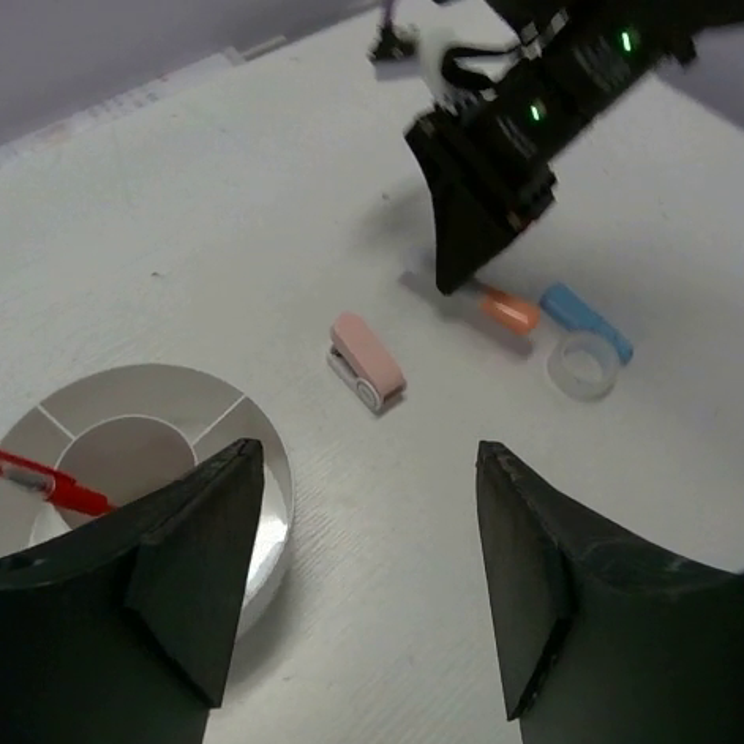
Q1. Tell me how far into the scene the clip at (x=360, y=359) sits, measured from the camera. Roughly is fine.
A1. 16 inches.

